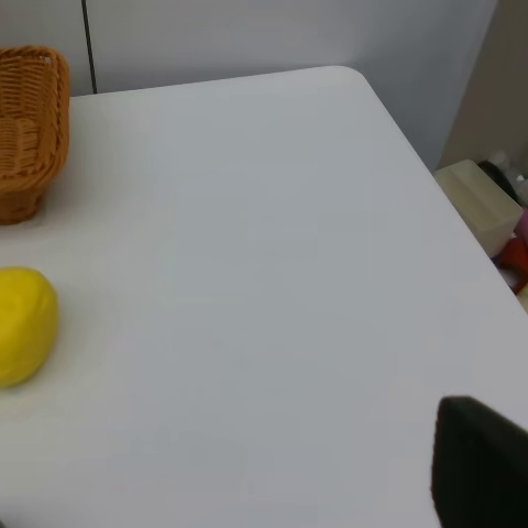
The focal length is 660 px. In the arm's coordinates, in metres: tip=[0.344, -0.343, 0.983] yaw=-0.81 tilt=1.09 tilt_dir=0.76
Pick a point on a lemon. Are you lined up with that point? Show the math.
Lemon: pixel (3, 326)
Spot straight below the gripper: below the image
Error right in the image ~ -0.107 m
Error up in the image ~ 0.181 m
Image right, in the arm's axes = (cos(yaw), sin(yaw)) = (cos(-0.81), sin(-0.81)) = (0.689, -0.724)
Image up, in the arm's axes = (-sin(yaw), cos(yaw)) = (0.724, 0.689)
Move = error right * image right + error up * image up = -0.107 * (0.689, -0.724) + 0.181 * (0.724, 0.689) = (0.057, 0.202) m
Goal = tip + move = (0.344, -0.343) + (0.057, 0.202) = (0.401, -0.141) m
Distance to move = sqrt(0.057**2 + 0.202**2) = 0.210 m
Lined up (within 0.02 m)? 0.210 >= 0.02, so no
